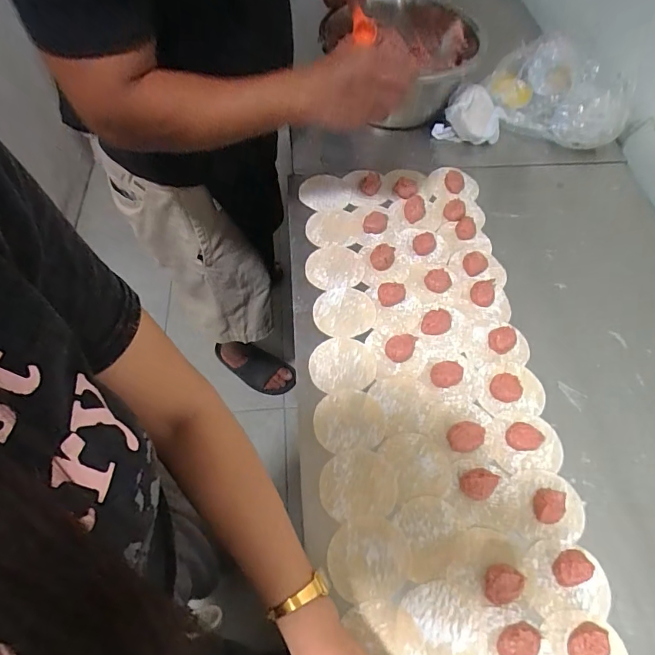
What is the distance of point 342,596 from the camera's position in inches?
17.47

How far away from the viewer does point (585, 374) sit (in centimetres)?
57.5

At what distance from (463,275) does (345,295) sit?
0.178 metres

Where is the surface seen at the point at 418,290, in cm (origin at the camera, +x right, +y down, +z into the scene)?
(13.0, -5.3, 63.5)

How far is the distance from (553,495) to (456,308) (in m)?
0.262

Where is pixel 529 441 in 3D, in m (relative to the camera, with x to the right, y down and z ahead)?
(0.235, 0.132, 0.515)

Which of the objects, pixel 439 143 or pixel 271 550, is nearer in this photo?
pixel 271 550

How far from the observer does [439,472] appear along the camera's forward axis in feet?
1.659

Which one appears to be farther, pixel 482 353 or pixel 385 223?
pixel 385 223

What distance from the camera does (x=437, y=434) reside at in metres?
0.529

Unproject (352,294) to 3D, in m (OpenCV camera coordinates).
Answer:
(0.036, -0.047, 0.628)

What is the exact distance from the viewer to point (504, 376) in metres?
0.542

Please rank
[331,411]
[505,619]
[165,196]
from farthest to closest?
[165,196] > [331,411] > [505,619]

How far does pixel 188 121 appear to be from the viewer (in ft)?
1.754

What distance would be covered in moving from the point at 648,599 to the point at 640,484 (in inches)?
4.66

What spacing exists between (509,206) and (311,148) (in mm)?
340

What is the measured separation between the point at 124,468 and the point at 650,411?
0.610 meters

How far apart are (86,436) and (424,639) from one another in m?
0.399

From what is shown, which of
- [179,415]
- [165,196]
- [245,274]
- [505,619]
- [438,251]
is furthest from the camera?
[245,274]

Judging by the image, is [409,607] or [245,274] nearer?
[409,607]

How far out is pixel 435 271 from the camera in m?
0.639

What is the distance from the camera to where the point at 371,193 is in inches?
28.16

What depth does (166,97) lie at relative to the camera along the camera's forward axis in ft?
1.700
